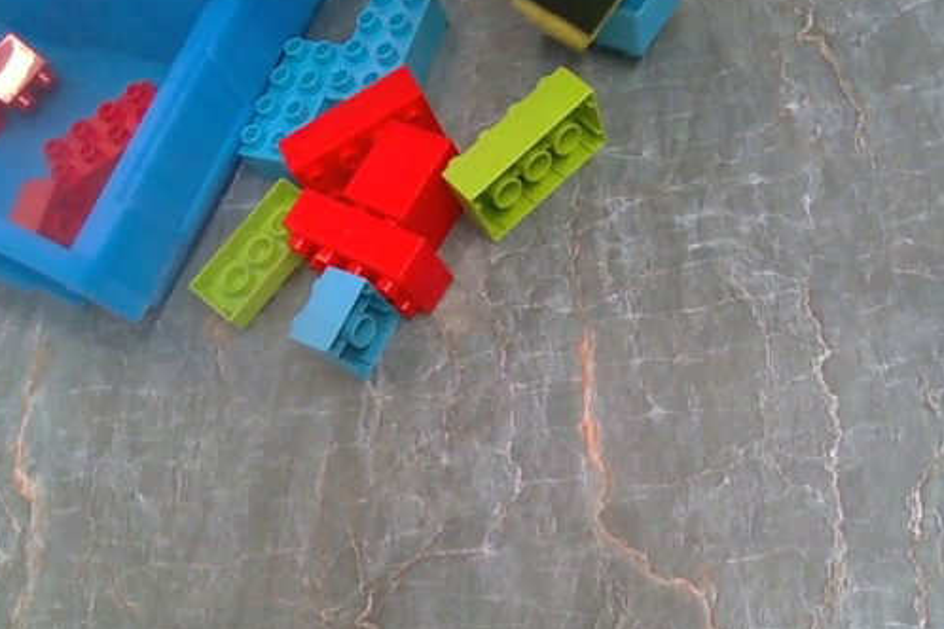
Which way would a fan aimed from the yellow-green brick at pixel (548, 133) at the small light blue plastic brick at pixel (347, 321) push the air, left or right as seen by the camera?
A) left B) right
A) left
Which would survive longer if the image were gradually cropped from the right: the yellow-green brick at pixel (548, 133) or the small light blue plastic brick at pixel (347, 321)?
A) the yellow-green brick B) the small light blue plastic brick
B) the small light blue plastic brick
